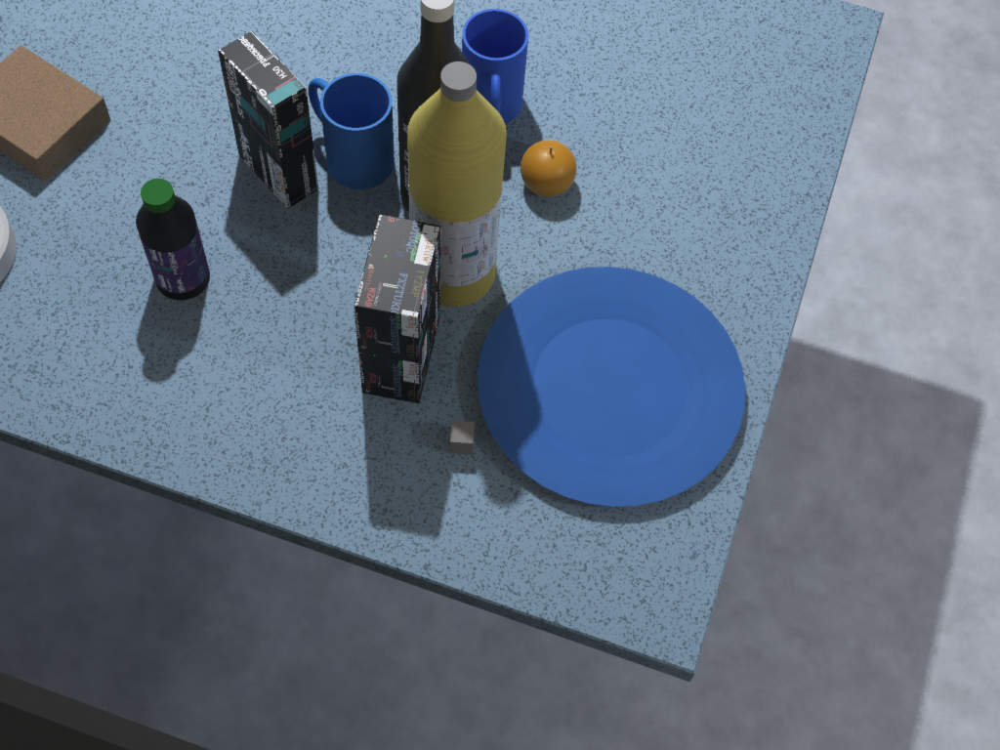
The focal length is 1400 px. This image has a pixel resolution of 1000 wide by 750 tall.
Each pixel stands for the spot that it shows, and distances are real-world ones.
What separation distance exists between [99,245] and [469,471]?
45.7 cm

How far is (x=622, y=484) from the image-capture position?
4.380 ft

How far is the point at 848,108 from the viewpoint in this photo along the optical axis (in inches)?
61.83

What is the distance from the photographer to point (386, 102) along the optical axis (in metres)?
1.443

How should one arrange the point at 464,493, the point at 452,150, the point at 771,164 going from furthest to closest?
the point at 771,164, the point at 464,493, the point at 452,150

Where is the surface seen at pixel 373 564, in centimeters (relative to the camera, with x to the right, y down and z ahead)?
(-11.8, 17.8, 131.0)

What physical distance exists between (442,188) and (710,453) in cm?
36.6

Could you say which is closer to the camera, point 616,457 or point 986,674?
point 616,457

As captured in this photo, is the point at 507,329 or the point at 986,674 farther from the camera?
the point at 986,674

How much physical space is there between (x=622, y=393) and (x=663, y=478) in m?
0.101

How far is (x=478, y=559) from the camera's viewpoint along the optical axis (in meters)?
1.307

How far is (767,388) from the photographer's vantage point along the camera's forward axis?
140.3 cm

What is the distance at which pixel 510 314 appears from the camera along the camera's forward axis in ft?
4.635

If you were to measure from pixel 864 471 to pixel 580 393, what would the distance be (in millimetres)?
807

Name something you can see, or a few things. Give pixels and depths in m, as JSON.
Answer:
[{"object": "box", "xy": [270, 118], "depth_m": 1.348}]

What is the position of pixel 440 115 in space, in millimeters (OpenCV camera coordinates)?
(-51, -222, 1198)

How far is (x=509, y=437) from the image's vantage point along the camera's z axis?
1.351 meters

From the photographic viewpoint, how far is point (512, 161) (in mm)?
1517
